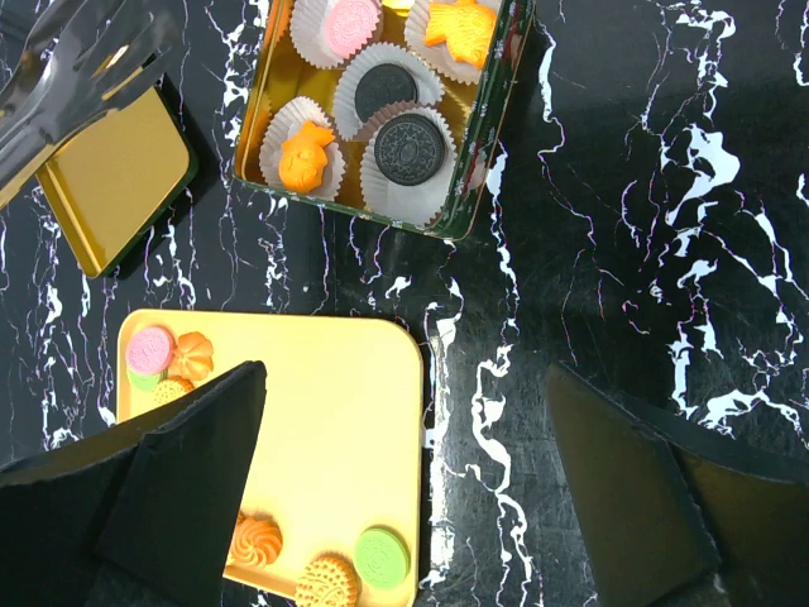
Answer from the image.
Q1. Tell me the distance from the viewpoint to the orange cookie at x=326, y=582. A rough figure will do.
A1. Looks like 365 millimetres.

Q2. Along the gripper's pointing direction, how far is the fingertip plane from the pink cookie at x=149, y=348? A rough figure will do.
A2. Still 177 millimetres.

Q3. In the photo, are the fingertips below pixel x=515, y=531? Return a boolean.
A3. False.

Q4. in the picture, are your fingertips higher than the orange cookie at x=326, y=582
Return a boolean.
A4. True.

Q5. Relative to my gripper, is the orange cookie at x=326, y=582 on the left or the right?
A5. Pretty sure it's left.

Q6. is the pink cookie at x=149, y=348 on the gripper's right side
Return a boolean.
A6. False

